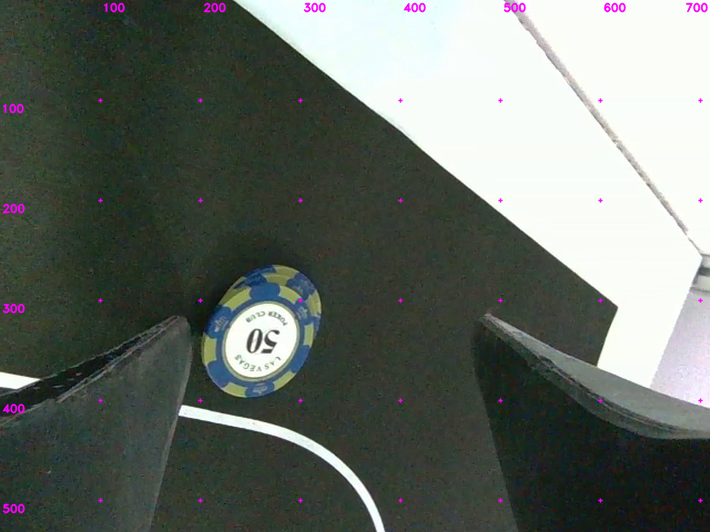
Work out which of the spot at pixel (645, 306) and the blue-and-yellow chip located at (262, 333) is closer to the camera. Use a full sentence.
The spot at pixel (645, 306) and the blue-and-yellow chip located at (262, 333) differ in depth, and the closer of them is the blue-and-yellow chip located at (262, 333).
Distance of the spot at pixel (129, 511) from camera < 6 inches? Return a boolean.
True
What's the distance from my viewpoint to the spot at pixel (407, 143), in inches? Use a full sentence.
Relative to the camera, the spot at pixel (407, 143) sits at a depth of 7.4 inches.
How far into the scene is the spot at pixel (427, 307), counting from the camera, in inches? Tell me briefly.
The spot at pixel (427, 307) sits 8.6 inches from the camera.
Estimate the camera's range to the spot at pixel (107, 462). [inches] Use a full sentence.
Judging by eye, the spot at pixel (107, 462) is 3.7 inches from the camera.
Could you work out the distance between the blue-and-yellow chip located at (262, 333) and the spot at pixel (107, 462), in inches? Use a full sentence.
The real-world distance between the blue-and-yellow chip located at (262, 333) and the spot at pixel (107, 462) is approximately 2.8 inches.
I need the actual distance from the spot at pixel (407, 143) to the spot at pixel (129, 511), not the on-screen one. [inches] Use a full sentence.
The direct distance between the spot at pixel (407, 143) and the spot at pixel (129, 511) works out to 6.0 inches.
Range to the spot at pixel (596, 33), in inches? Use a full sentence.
The camera is separated from the spot at pixel (596, 33) by 8.1 inches.
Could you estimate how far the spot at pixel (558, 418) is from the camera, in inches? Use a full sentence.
Measured from the camera, the spot at pixel (558, 418) is 3.6 inches away.
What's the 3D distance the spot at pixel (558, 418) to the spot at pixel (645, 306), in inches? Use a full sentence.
A straight line from the spot at pixel (558, 418) to the spot at pixel (645, 306) would be 12.9 inches long.
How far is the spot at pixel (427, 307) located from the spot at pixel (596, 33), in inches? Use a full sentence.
The actual distance between the spot at pixel (427, 307) and the spot at pixel (596, 33) is close to 5.4 inches.
